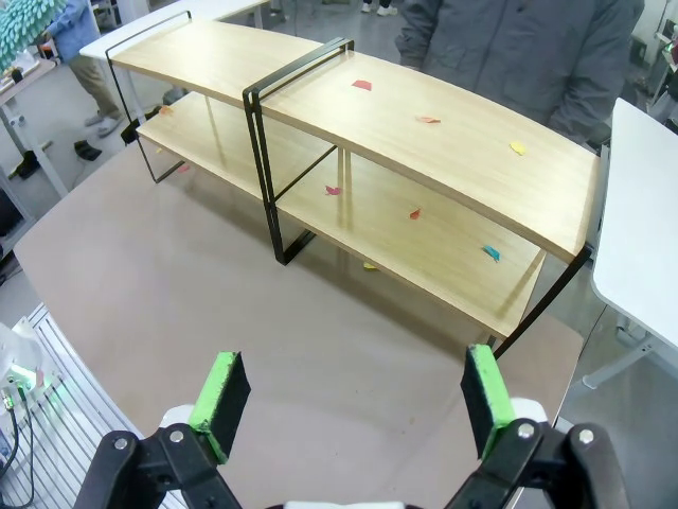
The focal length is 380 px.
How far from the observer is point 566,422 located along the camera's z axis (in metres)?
1.18

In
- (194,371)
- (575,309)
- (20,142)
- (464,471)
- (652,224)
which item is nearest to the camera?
(464,471)

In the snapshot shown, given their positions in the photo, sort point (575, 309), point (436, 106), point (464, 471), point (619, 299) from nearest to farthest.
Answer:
point (436, 106), point (464, 471), point (619, 299), point (575, 309)

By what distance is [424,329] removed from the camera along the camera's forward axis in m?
0.64

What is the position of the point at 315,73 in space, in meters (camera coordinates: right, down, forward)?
(-0.034, -0.258, 0.485)

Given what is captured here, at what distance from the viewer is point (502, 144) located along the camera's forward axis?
0.40 metres

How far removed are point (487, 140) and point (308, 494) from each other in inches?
20.85

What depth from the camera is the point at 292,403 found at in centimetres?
56.3

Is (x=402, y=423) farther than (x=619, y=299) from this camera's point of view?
No

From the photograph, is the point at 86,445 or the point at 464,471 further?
the point at 86,445

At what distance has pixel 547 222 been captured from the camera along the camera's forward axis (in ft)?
1.11

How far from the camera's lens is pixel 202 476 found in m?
0.08

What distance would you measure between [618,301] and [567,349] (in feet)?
0.72

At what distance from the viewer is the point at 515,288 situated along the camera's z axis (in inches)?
19.43

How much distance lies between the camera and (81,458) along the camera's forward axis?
59.2 cm

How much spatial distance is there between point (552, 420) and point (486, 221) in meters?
0.35

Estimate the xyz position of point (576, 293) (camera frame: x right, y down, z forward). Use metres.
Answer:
(1.078, 0.148, 1.506)

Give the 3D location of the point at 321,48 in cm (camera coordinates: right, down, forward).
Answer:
(-2.6, -30.8, 49.8)

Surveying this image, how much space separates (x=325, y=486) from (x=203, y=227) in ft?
1.80

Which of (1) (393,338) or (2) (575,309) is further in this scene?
(2) (575,309)

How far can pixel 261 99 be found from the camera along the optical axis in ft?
1.44

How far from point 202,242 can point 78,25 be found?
2.02m

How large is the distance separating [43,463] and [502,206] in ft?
3.19
